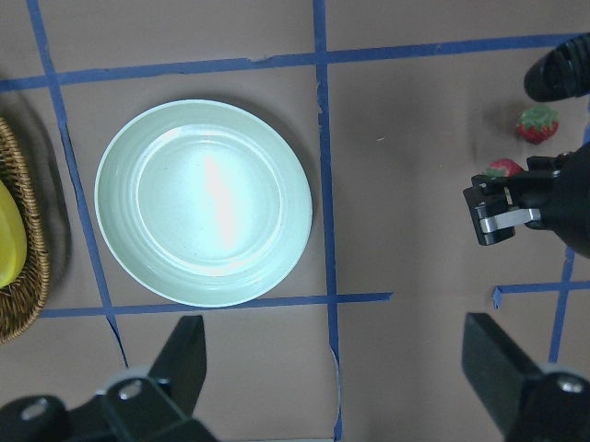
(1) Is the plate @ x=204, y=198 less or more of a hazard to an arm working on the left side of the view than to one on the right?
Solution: more
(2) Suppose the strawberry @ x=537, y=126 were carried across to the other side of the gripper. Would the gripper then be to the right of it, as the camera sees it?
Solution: yes
